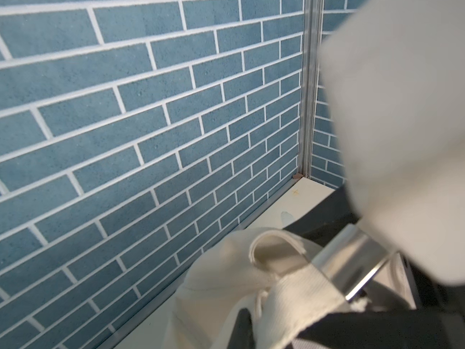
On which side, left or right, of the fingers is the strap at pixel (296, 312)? right
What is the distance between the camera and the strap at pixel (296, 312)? ~0.070 m
